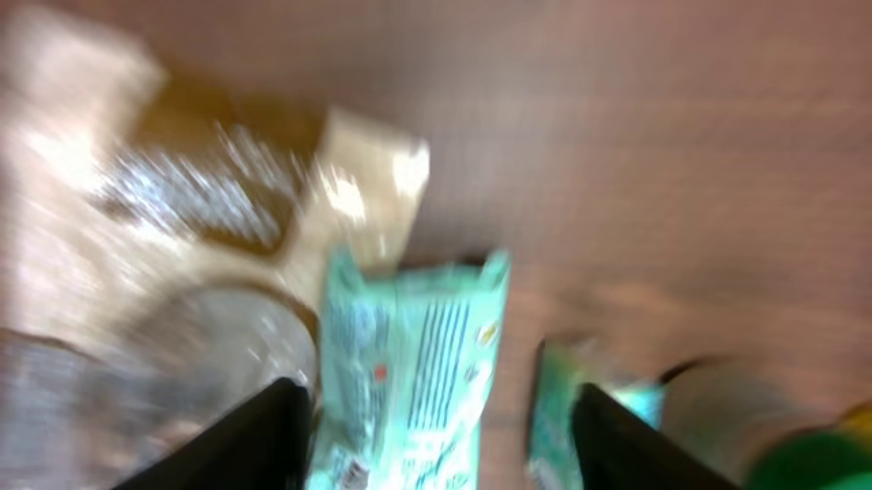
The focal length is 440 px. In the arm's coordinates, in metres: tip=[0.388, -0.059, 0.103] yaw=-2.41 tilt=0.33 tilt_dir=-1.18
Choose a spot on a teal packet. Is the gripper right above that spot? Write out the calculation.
Teal packet: pixel (410, 324)
Going straight down, the gripper lands at: (411, 305)
Gap right in the picture ≈ 0.000 m
Gap up in the picture ≈ -0.008 m
Picture right, in the arm's axes = (cos(yaw), sin(yaw)) = (cos(-2.41), sin(-2.41)) = (-0.744, -0.668)
Picture up, in the arm's axes = (-sin(yaw), cos(yaw)) = (0.668, -0.744)
Move = gap right × picture right + gap up × picture up = 0.000 × (-0.744, -0.668) + (-0.008) × (0.668, -0.744) = (-0.005, 0.006) m
Target = tip + move = (0.388, -0.059) + (-0.005, 0.006) = (0.383, -0.053) m
Distance to move = √((-0.005)² + 0.006²) = 0.008 m
Lined up (within 0.02 m)? 0.008 < 0.02, so yes
